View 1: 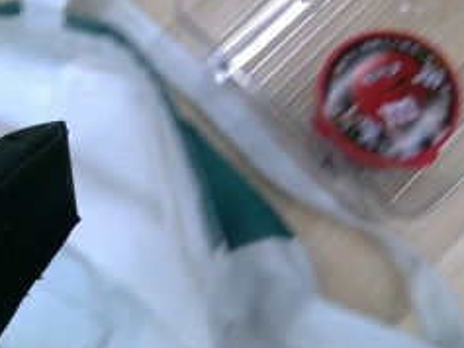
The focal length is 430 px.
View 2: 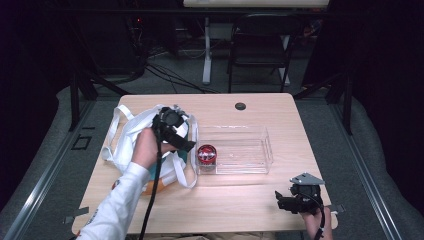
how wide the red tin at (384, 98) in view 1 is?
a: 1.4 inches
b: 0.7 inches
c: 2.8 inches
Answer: c: 2.8 inches
